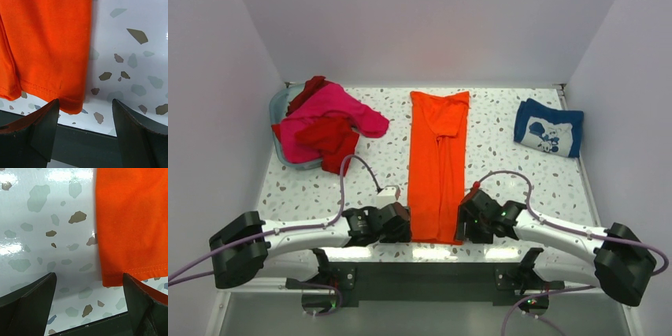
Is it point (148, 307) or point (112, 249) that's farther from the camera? point (112, 249)
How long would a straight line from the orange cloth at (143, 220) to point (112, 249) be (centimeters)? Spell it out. five centimetres
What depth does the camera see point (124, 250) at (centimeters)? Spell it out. fifteen centimetres
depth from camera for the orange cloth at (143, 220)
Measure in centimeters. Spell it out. fifteen centimetres
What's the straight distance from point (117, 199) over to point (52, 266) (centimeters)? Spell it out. ten centimetres
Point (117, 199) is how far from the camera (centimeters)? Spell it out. fourteen centimetres
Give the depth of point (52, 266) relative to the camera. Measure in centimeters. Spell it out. fifteen centimetres
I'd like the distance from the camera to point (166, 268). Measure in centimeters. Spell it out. sixteen centimetres
